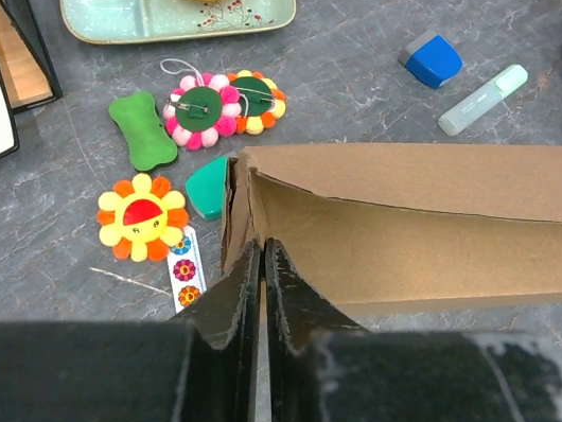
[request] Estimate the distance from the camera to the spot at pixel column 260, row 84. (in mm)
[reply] 377
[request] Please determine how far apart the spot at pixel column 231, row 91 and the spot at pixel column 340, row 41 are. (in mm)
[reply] 142
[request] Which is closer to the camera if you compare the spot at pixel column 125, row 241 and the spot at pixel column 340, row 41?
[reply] spot at pixel column 125, row 241
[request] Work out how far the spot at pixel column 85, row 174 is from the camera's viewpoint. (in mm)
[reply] 344
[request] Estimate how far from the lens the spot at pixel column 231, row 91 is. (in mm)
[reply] 359
